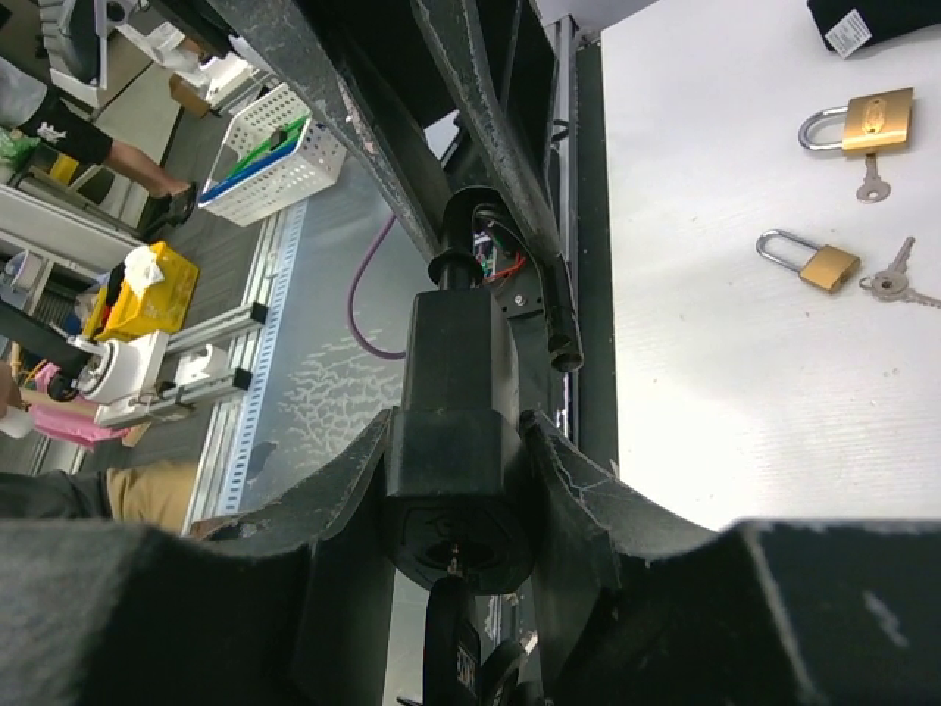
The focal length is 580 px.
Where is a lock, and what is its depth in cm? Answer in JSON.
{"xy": [831, 265], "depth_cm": 40.3}
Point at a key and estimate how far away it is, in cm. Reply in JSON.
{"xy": [874, 190], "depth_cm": 41.6}
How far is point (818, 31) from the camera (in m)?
0.491
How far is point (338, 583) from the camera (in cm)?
7.2
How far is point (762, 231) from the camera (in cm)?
45.7
